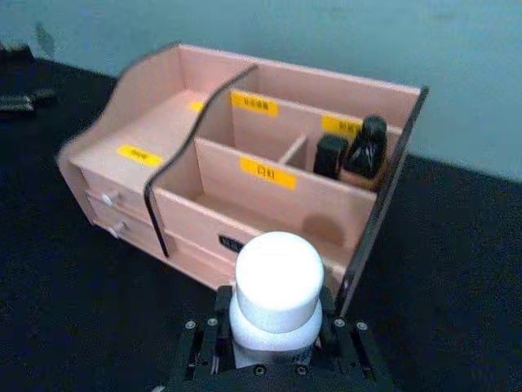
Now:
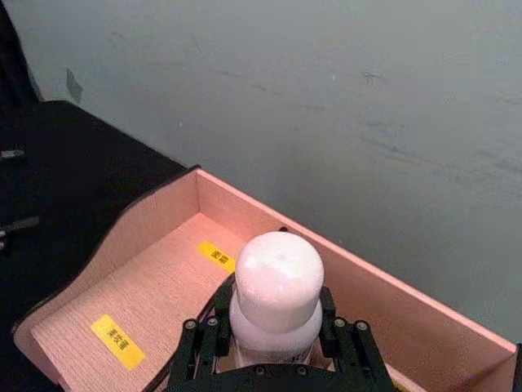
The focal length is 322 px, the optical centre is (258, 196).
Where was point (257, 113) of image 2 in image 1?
[221, 13]
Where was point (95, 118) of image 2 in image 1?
[70, 66]
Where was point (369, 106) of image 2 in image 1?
out of view
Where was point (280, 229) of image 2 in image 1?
[251, 68]
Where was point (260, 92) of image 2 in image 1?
out of view
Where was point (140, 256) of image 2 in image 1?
[144, 116]
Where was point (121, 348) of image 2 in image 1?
[144, 158]
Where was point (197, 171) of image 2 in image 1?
[180, 47]
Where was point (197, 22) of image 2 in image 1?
out of view
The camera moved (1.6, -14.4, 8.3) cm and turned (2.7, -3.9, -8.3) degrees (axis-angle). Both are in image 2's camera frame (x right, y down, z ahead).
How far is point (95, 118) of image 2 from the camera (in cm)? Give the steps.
Match in image 1: (70, 66)
Lens distortion: small
Corrected for the turn = (70, 66) rotated by (-2.7, 3.9, 8.3) degrees = (120, 65)
Parallax in y = 65 - 118 = -53 px
Pixels from centre = 65 - 196 = -131 px
Depth = (focal length * move down - pixels from centre * move ahead) / parallax = (322 * (-14.4) - (-131) * 8.3) / (-53) = (-4636.8 - (-1087.3)) / (-53) = -3549.5 / (-53) = 67.0 cm
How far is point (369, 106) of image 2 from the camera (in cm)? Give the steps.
Match in image 1: out of view, so can't triangulate
Estimated depth: about 29.6 cm
